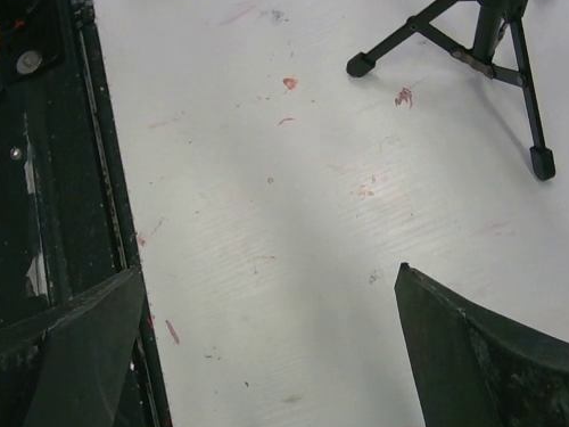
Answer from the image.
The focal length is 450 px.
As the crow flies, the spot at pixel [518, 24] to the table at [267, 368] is 10 inches.
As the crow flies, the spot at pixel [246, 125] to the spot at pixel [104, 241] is 6 inches.
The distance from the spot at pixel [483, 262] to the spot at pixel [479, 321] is 8 inches.
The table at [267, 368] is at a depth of 12 inches.
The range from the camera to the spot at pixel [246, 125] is 14 inches.
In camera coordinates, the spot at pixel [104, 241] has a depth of 14 inches.
